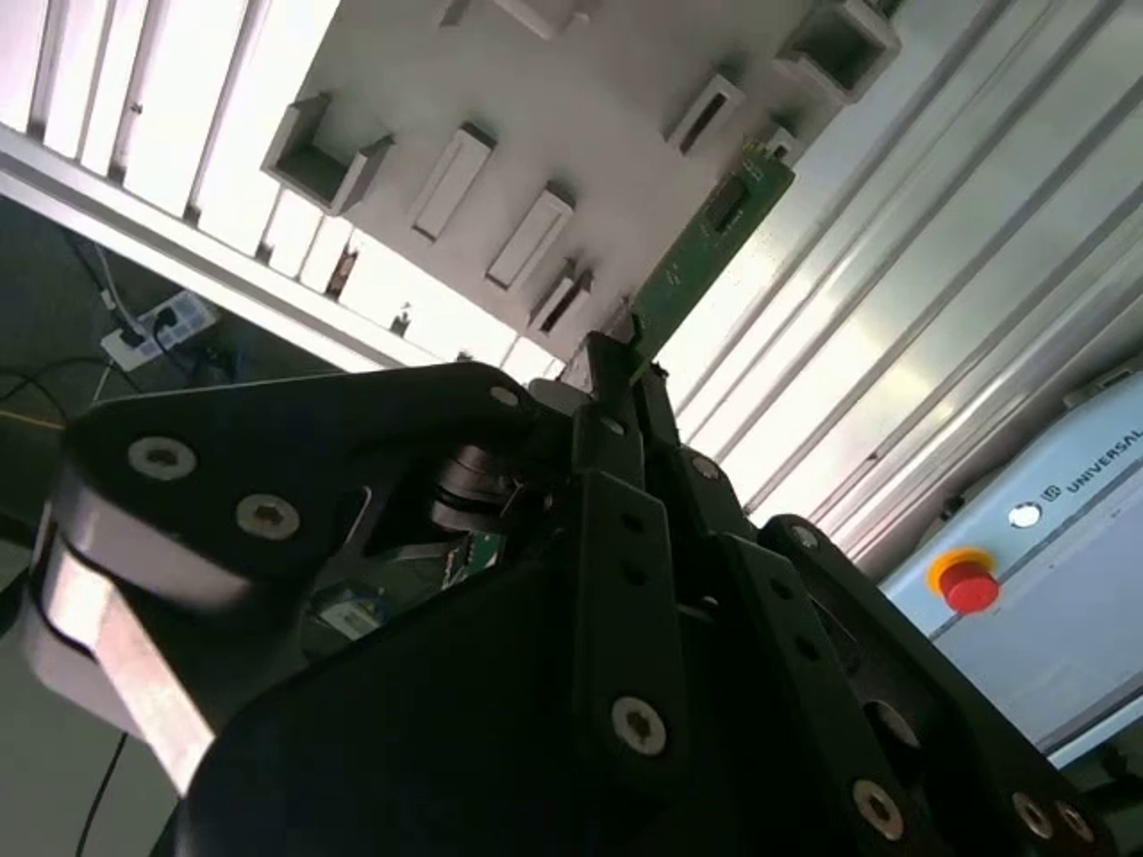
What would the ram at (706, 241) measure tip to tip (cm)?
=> 4.6 centimetres
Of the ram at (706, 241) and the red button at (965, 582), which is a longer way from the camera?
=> the red button
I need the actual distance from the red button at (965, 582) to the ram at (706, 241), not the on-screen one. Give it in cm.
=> 32.8 centimetres
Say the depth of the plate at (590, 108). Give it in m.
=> 0.323 metres
